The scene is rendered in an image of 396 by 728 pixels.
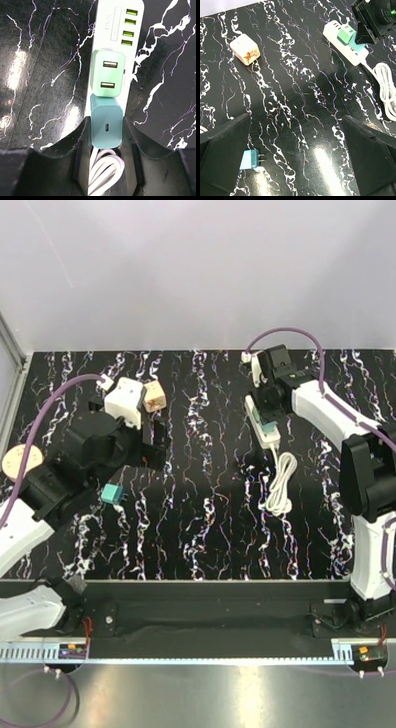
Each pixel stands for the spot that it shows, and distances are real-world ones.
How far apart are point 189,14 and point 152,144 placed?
0.199 meters

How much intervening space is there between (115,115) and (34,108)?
131 millimetres

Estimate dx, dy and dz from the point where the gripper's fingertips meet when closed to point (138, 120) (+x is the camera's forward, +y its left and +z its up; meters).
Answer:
(0.086, -0.051, -0.012)

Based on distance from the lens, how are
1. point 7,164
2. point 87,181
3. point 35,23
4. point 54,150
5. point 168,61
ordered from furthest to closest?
point 168,61 → point 35,23 → point 87,181 → point 54,150 → point 7,164

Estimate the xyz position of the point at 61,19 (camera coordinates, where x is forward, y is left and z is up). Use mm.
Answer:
(192, 43, 93)

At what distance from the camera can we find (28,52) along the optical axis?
20.1cm

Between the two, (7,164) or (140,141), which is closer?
(7,164)

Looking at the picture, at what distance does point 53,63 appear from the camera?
206 millimetres

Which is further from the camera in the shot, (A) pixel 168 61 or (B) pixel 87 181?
(A) pixel 168 61

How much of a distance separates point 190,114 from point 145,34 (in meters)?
0.140

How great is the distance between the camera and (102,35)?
0.169 meters

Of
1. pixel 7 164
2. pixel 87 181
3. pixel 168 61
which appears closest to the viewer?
pixel 7 164

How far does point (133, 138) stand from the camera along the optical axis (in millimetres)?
91

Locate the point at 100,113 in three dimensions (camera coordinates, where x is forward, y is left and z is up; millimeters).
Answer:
(134, -2, -13)

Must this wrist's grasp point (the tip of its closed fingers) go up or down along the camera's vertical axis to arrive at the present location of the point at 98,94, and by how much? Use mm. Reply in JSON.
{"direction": "up", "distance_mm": 24}

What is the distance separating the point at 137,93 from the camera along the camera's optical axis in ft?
0.732

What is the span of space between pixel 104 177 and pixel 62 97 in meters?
0.127

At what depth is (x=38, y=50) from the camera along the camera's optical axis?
0.201m

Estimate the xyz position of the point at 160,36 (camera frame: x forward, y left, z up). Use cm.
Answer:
(20.4, -8.1, 8.0)

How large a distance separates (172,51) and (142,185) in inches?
7.76

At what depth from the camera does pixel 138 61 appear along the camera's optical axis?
0.211m

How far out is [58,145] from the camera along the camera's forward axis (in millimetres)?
84

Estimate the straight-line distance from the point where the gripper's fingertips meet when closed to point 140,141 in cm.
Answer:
6.6

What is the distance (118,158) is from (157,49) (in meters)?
0.158

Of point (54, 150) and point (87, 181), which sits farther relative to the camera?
point (87, 181)

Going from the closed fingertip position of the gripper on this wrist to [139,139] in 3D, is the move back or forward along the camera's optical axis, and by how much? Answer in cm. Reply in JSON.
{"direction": "back", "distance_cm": 6.1}

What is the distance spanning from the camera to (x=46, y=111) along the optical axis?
0.730ft
